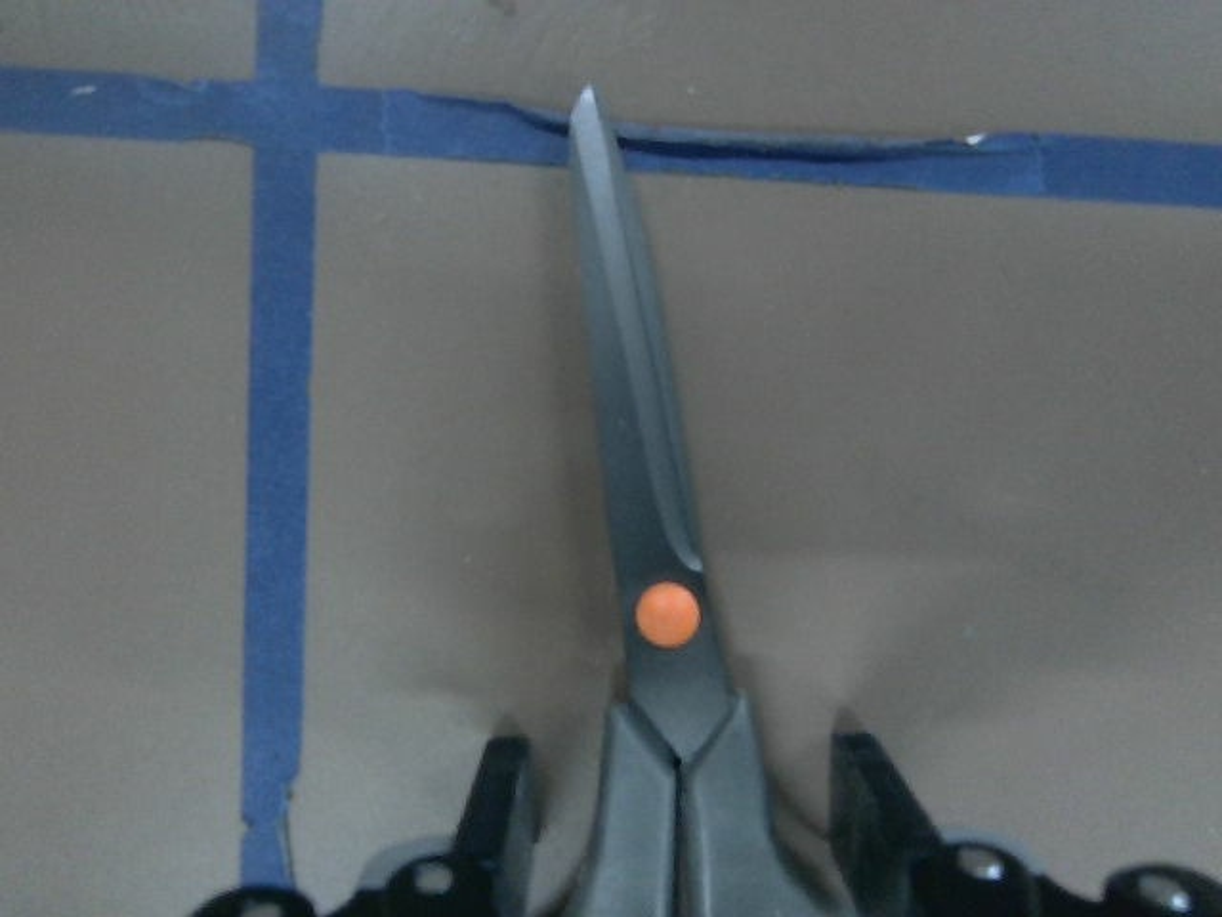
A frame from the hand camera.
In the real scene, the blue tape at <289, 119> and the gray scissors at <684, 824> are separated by 12.9 centimeters, point to point.
